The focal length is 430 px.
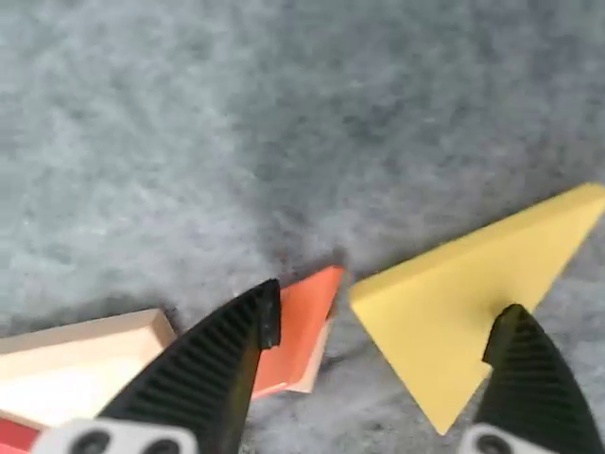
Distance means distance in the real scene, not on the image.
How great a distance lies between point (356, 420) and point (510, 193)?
106mm

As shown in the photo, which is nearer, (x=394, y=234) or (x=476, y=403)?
(x=394, y=234)

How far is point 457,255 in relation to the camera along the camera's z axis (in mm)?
118

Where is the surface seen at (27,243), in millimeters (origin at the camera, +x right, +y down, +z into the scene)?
(-83, 7, 132)

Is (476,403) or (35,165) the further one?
(476,403)

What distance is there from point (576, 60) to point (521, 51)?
0.013 m

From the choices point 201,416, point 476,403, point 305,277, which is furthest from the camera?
point 476,403

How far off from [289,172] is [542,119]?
0.064m

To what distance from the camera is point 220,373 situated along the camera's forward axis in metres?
0.093

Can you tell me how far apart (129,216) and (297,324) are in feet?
0.194

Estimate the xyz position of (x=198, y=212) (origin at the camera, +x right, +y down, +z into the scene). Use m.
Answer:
(-0.028, -0.003, 0.123)

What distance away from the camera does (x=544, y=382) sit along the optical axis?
8.9 cm

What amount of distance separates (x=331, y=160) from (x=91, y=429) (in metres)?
0.079

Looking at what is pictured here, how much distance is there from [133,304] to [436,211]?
10.0 cm

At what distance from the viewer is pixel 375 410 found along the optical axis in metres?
0.165

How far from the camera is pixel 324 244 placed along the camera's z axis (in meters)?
0.127

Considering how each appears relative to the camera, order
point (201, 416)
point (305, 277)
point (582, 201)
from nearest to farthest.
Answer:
point (201, 416) → point (582, 201) → point (305, 277)

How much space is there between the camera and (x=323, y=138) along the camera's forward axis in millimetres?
110

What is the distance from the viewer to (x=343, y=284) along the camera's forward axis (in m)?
0.134

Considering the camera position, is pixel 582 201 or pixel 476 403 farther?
pixel 476 403

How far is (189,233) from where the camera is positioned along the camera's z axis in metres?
0.127

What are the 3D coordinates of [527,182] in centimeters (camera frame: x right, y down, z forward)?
(6.1, -1.1, 11.4)

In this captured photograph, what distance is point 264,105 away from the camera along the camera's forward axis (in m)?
0.106
